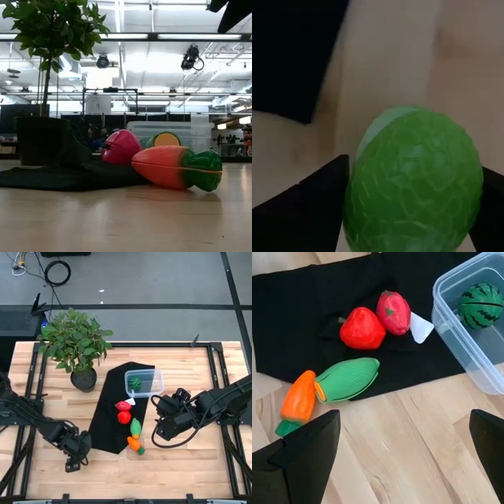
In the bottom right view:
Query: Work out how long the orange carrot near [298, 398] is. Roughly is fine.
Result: 7 centimetres
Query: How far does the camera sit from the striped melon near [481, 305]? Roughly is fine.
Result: 30 centimetres
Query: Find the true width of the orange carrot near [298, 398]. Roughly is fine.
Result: 4 centimetres
